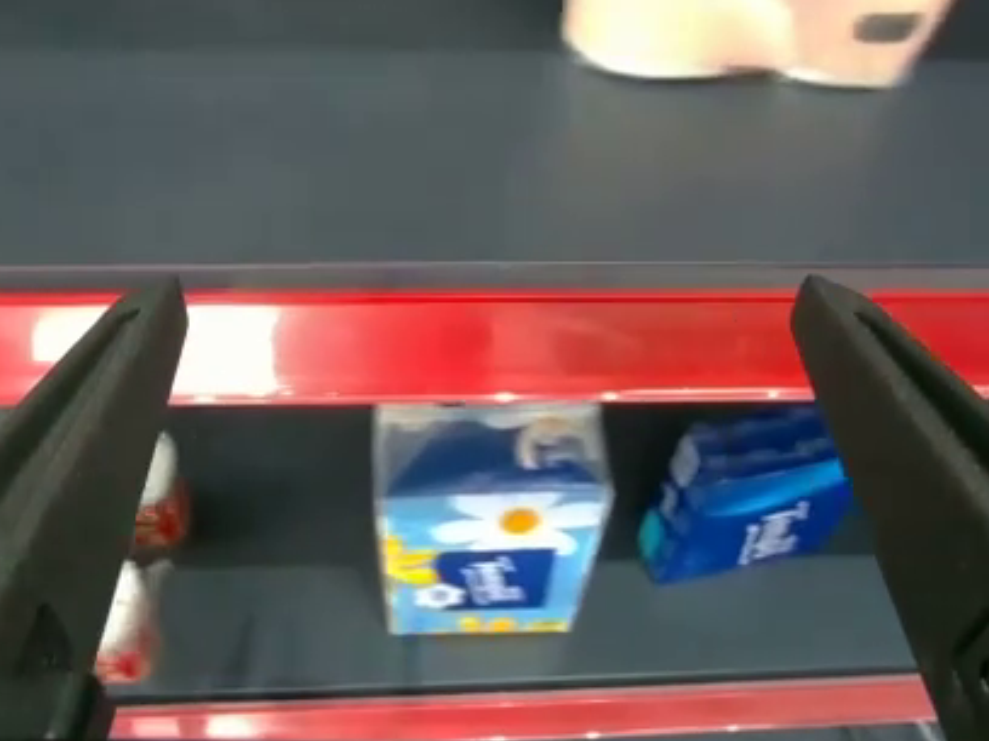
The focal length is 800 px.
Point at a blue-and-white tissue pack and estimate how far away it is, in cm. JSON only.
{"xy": [488, 473], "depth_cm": 46.4}
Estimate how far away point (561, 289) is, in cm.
27.0
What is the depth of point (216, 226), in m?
0.279
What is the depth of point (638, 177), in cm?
30.1
